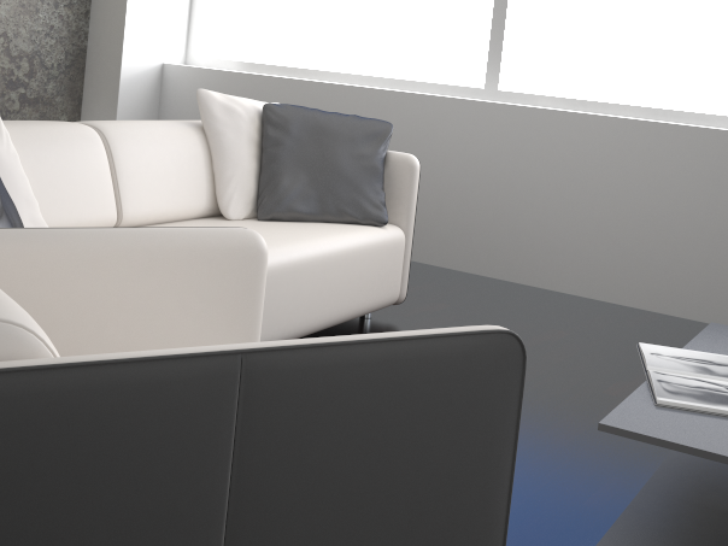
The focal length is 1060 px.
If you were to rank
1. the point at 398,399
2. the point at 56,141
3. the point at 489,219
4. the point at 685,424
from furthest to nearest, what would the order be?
the point at 489,219 → the point at 56,141 → the point at 685,424 → the point at 398,399

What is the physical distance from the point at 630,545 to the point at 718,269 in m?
2.64

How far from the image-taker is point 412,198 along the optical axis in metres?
4.20

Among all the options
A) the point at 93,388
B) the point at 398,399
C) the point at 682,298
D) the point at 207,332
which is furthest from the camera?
the point at 682,298

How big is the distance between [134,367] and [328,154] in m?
2.98

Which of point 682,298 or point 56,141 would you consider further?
point 682,298

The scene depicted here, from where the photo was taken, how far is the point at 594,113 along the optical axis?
506 centimetres

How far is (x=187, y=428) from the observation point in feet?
4.03

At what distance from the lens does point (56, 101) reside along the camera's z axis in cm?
597

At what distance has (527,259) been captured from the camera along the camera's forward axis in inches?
207

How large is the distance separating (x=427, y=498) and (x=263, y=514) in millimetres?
252

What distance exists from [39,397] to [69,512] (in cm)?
13

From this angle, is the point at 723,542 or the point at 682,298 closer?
the point at 723,542

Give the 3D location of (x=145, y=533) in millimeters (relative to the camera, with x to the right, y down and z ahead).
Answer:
(-242, 284, 1223)

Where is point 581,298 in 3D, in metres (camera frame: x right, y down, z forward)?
(1.03, 0.11, 5.11)

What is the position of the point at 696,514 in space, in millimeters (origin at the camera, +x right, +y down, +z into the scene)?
(790, 565, 2652)

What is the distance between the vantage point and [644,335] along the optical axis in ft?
14.7

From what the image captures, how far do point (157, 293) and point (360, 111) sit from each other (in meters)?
3.80

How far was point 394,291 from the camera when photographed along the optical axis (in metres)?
4.19

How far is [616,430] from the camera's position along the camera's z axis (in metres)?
2.25

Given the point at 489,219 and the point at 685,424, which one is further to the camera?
the point at 489,219

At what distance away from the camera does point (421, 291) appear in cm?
487

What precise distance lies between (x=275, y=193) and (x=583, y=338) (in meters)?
1.37
